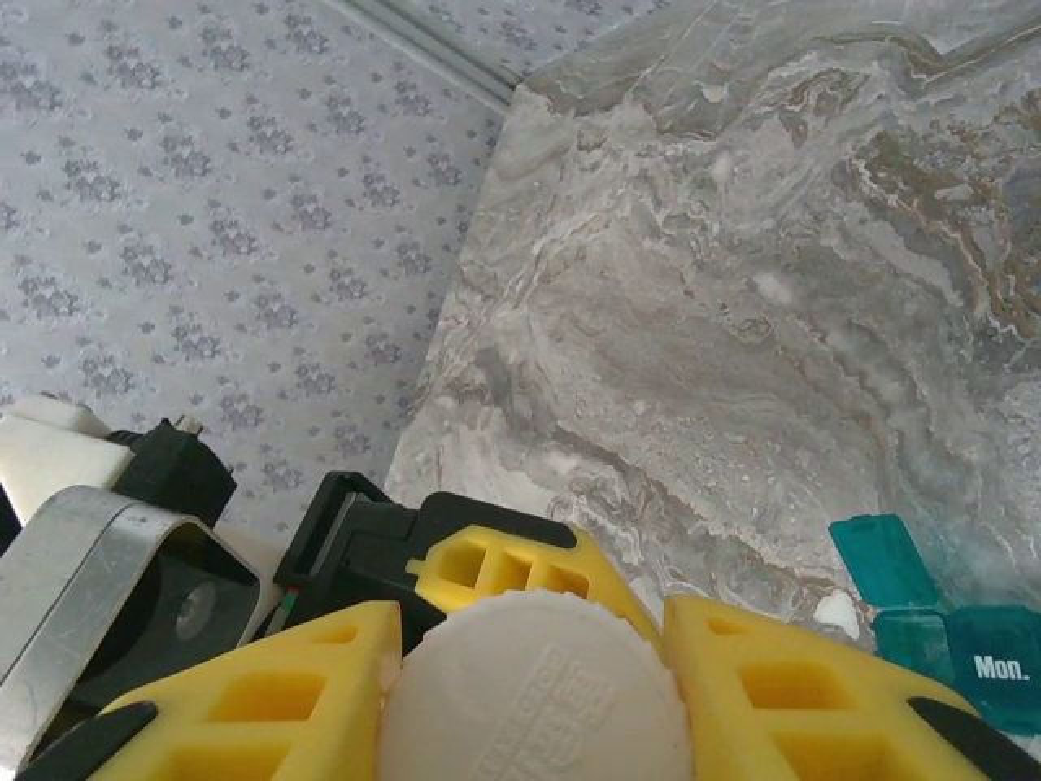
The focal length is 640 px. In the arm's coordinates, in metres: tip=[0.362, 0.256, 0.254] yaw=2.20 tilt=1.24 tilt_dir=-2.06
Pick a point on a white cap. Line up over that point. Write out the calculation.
White cap: at (532, 687)
Going straight down, the gripper lands: right of the picture
Offset right in the picture: about 0.012 m (measured parallel to the ground, though from here the point appears left of the landing spot)
Offset up in the picture: about -0.010 m
Picture right, in the arm's axes = (cos(yaw), sin(yaw)) = (cos(2.20), sin(2.20)) = (-0.589, 0.808)
Picture up, in the arm's axes = (-sin(yaw), cos(yaw)) = (-0.808, -0.589)
Move = offset right * picture right + offset up * picture up = 0.012 * (-0.589, 0.808) + (-0.010) * (-0.808, -0.589) = (0.001, 0.016) m
Goal = tip + move = (0.362, 0.256) + (0.001, 0.016) = (0.363, 0.272) m
Length of the move = sqrt(0.001^2 + 0.016^2) = 0.016 m
Already lined up (within 0.02 m)? 0.016 < 0.02, so yes
